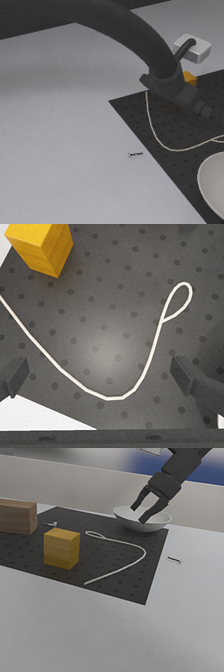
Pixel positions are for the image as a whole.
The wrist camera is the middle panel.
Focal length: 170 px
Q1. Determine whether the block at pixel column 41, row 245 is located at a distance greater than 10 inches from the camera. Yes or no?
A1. No.

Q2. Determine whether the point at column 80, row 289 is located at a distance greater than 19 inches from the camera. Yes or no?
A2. No.

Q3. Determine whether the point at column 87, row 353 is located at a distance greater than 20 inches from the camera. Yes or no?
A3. No.

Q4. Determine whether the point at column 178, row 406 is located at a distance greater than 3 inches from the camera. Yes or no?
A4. Yes.

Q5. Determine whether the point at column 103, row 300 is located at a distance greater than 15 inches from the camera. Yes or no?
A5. No.

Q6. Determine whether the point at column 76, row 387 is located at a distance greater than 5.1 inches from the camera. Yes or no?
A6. Yes.

